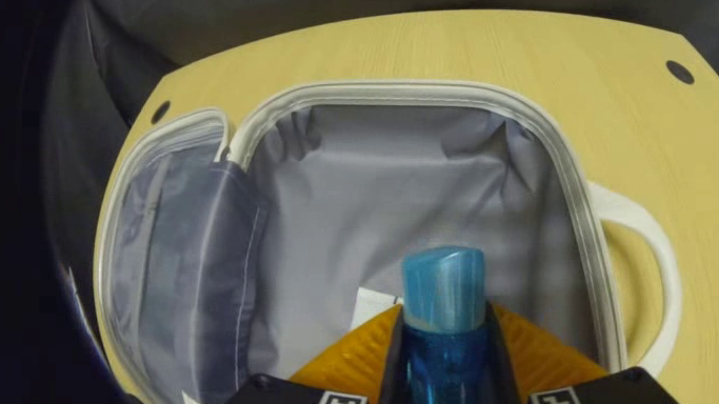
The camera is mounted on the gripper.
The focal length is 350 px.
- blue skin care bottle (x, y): 443,342
